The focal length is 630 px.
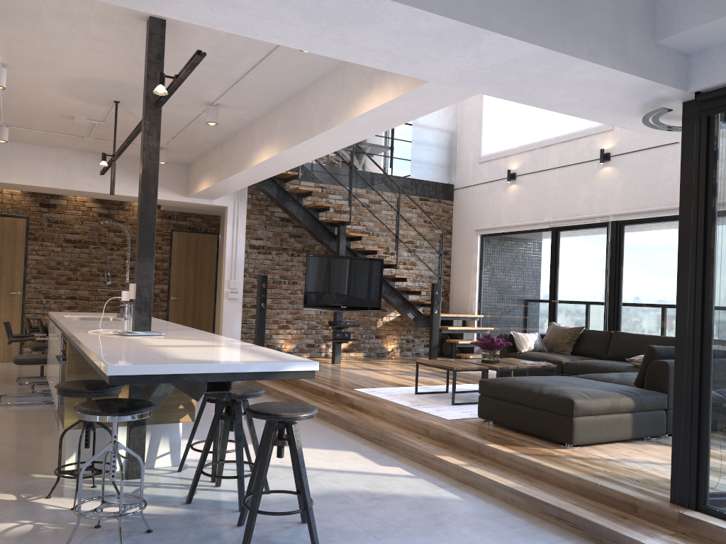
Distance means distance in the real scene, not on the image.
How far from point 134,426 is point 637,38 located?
11.4 ft

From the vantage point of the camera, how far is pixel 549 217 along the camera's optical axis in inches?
349

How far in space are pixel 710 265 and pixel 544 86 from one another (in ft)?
3.93

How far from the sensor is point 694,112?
318cm

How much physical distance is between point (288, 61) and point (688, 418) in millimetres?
3460

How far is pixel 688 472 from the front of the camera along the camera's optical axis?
10.2 feet

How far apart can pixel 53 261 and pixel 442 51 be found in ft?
27.5

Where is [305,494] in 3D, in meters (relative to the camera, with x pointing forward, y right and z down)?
(2.96, -0.27, 1.00)

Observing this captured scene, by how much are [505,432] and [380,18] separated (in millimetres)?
3321

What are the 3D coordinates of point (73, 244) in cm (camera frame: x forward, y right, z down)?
(953, -439, -57)

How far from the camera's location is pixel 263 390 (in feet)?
11.8

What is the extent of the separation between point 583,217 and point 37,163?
6.95 meters

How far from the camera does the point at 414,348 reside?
10.4 m

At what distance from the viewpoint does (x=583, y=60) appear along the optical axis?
274 centimetres

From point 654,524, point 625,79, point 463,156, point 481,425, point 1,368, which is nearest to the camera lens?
point 625,79

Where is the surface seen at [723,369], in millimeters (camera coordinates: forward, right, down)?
(3028, 1736, 423)

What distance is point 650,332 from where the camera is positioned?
24.5 feet

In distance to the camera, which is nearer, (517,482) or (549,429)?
(517,482)

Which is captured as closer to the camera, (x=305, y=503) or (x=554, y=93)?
(x=305, y=503)

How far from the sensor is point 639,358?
6.30m

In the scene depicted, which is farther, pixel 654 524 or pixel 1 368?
pixel 1 368

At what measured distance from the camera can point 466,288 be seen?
409 inches

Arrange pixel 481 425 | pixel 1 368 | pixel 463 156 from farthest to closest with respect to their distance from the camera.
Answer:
pixel 463 156, pixel 1 368, pixel 481 425
